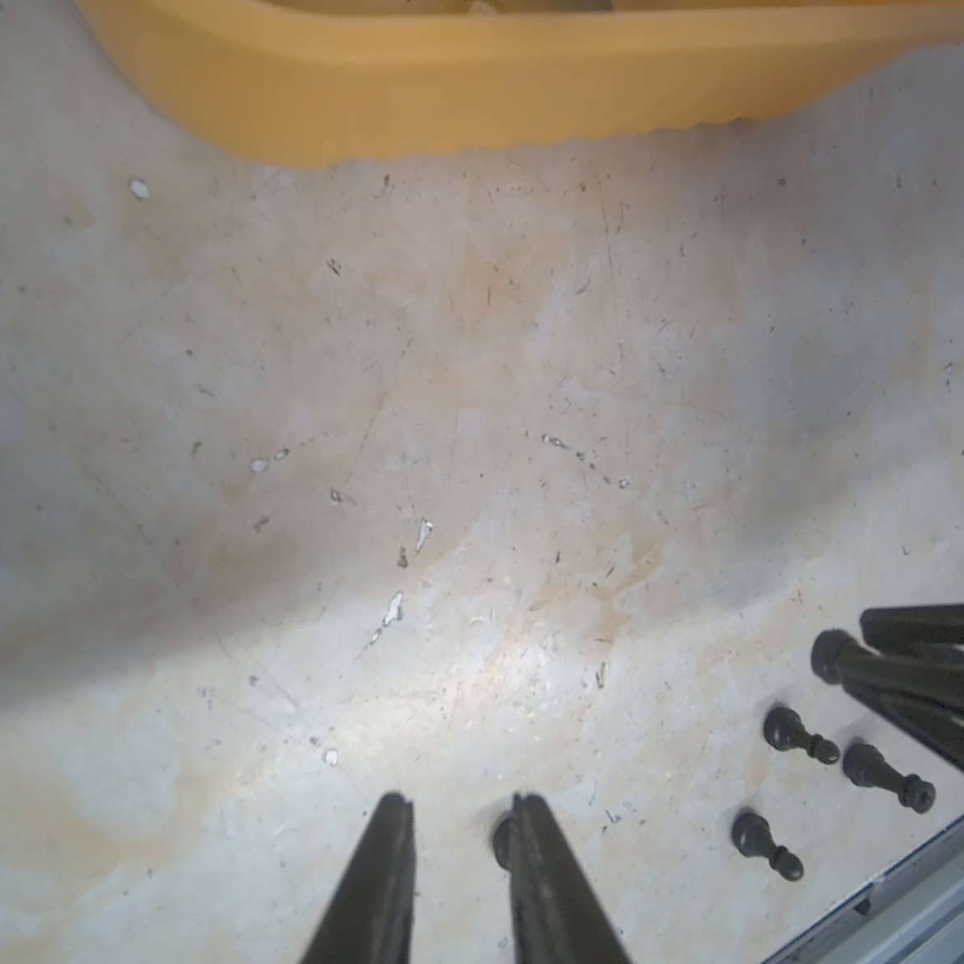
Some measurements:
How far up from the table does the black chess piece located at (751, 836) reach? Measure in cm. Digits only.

2.0

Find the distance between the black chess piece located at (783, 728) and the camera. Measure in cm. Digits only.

20.9

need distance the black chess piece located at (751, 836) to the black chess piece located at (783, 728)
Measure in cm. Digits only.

4.0

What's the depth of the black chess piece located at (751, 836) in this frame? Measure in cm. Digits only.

20.8

